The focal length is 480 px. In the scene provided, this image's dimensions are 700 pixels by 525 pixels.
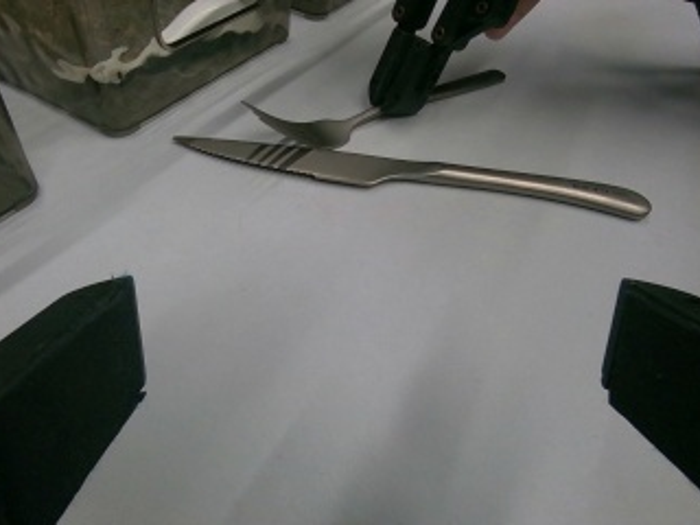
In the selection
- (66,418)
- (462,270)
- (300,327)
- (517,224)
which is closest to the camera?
(66,418)

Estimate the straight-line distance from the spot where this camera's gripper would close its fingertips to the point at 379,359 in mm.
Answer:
60

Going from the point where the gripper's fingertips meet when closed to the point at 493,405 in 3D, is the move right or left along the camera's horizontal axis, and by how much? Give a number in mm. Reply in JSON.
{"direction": "right", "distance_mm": 43}

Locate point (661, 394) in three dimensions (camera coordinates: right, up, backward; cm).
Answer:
(4.6, -2.0, -7.2)

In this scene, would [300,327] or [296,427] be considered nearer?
[296,427]

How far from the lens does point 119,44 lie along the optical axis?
0.644 ft

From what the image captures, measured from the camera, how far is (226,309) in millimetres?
170

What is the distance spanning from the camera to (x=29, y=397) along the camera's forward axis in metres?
0.06

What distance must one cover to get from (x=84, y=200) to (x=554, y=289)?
0.20 meters

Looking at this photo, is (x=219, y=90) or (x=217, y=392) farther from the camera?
(x=219, y=90)

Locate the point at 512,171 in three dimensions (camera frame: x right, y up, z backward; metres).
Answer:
(0.080, 0.044, -0.235)

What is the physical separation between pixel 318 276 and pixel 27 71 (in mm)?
175

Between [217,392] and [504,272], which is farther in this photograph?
[504,272]

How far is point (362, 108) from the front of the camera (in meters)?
0.27

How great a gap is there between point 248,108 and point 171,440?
0.18 metres

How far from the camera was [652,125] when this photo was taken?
30.1cm

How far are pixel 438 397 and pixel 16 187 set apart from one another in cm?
17.8

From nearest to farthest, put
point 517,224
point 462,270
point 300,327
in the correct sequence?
point 300,327
point 462,270
point 517,224

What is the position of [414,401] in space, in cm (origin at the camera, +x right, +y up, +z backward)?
(2.1, -4.6, -15.8)

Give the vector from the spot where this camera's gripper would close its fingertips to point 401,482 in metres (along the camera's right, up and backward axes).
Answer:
(0.010, -0.059, -0.028)

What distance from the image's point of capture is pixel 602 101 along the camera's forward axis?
1.028 feet

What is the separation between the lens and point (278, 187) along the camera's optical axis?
21.6 cm

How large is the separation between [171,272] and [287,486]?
89mm

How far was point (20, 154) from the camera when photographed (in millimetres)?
175

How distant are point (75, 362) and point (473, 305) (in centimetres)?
14.9

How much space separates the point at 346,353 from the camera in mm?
166

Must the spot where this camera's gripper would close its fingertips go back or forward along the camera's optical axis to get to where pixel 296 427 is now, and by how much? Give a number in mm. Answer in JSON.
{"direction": "forward", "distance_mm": 33}
